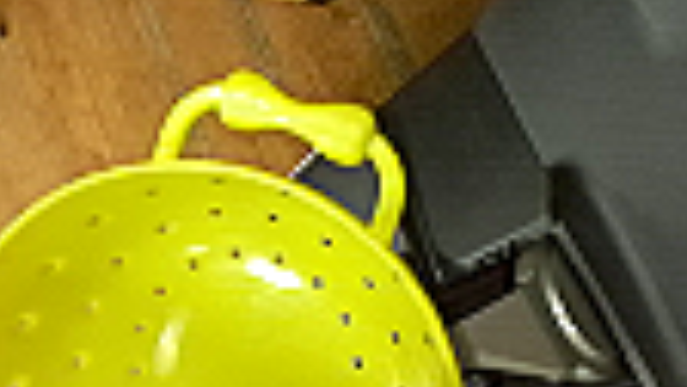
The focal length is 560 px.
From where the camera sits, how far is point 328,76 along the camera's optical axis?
1061mm

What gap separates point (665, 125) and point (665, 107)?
1.5 centimetres

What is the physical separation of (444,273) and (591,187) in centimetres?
21.8

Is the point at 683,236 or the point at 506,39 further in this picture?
the point at 506,39

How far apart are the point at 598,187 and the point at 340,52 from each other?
65.6 centimetres

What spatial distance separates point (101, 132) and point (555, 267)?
1588mm

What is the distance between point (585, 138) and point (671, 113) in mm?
71

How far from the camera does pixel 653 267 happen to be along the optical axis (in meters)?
0.437

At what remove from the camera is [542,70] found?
19.87 inches

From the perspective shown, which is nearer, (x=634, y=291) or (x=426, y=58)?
(x=634, y=291)

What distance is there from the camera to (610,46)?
1.513 feet

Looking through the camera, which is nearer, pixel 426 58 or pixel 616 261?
pixel 616 261

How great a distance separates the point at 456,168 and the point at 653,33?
0.788ft

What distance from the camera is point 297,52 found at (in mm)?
1107

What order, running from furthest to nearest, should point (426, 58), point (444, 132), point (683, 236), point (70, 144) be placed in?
point (70, 144)
point (426, 58)
point (444, 132)
point (683, 236)

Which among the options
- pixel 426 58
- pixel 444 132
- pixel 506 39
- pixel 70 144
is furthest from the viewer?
pixel 70 144

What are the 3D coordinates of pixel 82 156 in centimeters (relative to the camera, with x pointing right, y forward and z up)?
(-83.0, 182.9, 11.8)

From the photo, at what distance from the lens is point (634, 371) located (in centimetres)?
44.2

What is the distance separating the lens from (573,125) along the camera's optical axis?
48.7 centimetres

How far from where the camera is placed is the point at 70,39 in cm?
176.8

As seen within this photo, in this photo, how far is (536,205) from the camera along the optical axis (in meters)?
0.542

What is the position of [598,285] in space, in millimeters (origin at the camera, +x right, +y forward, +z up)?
(210, 446, -76)

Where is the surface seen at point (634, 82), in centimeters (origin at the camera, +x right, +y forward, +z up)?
(24.4, 44.9, 9.3)
